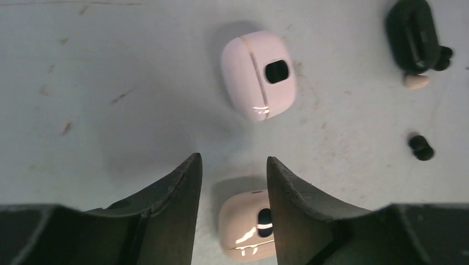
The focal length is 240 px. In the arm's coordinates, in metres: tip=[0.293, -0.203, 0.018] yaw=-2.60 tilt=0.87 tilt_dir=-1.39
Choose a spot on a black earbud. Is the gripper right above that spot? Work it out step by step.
Black earbud: pixel (424, 152)
Where the gripper would land: (224, 157)
Offset right in the image ~ 0.208 m
Offset up in the image ~ -0.009 m (measured parallel to the ground, though from here the point appears above the landing spot)
Image right, in the arm's axes = (cos(yaw), sin(yaw)) = (cos(-2.60), sin(-2.60)) = (-0.857, -0.516)
Image up, in the arm's axes = (-sin(yaw), cos(yaw)) = (0.516, -0.857)
Move = offset right * image right + offset up * image up = 0.208 * (-0.857, -0.516) + (-0.009) * (0.516, -0.857) = (-0.183, -0.100) m
New position = tip + move = (0.293, -0.203) + (-0.183, -0.100) = (0.110, -0.303) m
Length of the move = sqrt((-0.183)**2 + (-0.100)**2) = 0.209 m
Lined up (within 0.02 m)? 0.209 >= 0.02, so no
